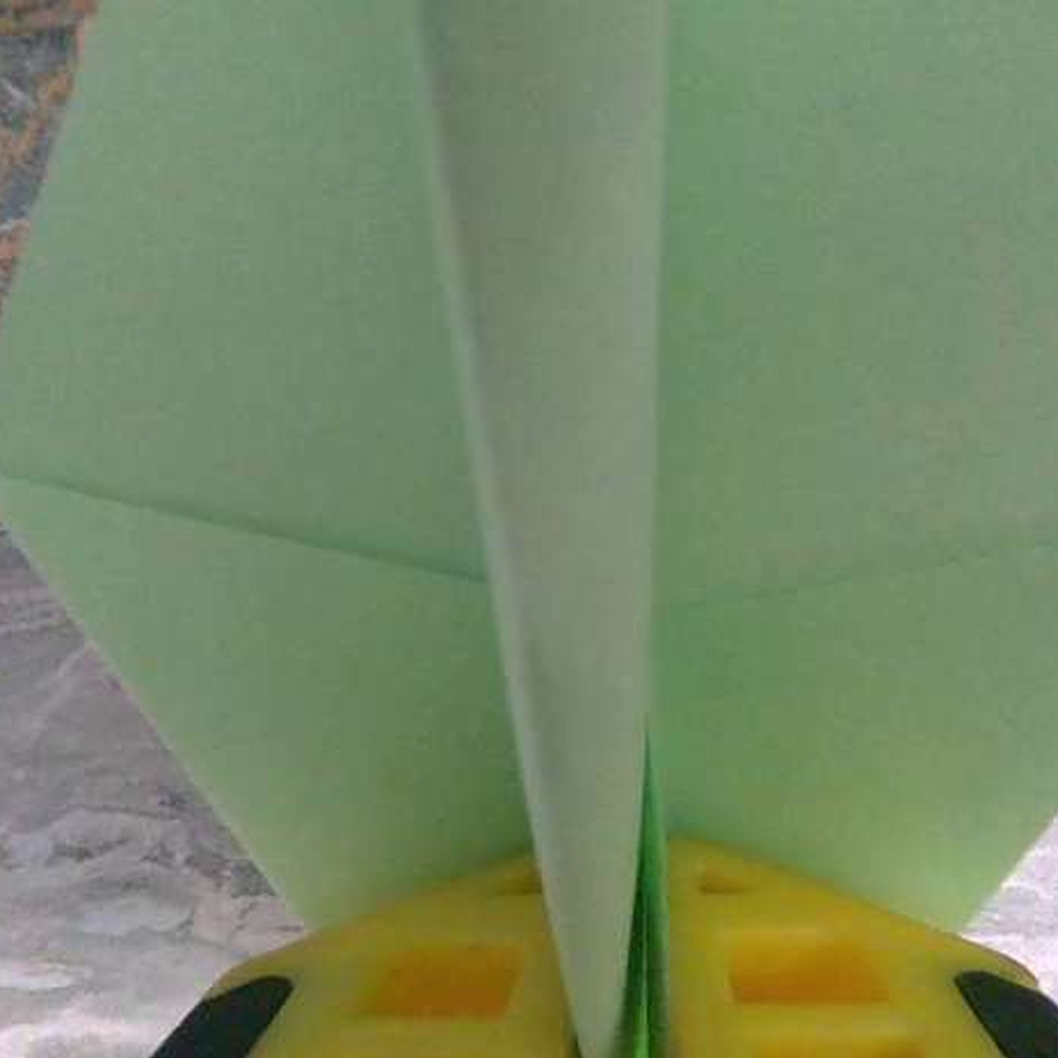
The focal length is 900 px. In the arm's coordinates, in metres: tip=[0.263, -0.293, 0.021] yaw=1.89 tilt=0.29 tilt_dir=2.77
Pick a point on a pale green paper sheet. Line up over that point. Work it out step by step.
Pale green paper sheet: pixel (334, 469)
Where the gripper would land: (611, 861)
Gap right in the picture ~ -0.025 m
Gap up in the picture ~ 0.045 m
Picture right, in the arm's axes = (cos(yaw), sin(yaw)) = (cos(1.89), sin(1.89)) = (-0.314, 0.949)
Picture up, in the arm's axes = (-sin(yaw), cos(yaw)) = (-0.949, -0.314)
Move = gap right * picture right + gap up * picture up = -0.025 * (-0.314, 0.949) + 0.045 * (-0.949, -0.314) = (-0.035, -0.038) m
Goal = tip + move = (0.263, -0.293) + (-0.035, -0.038) = (0.228, -0.331) m
Length of the move = sqrt((-0.035)**2 + (-0.038)**2) = 0.052 m
Lined up before the move (within 0.02 m)? 0.052 >= 0.02, so no
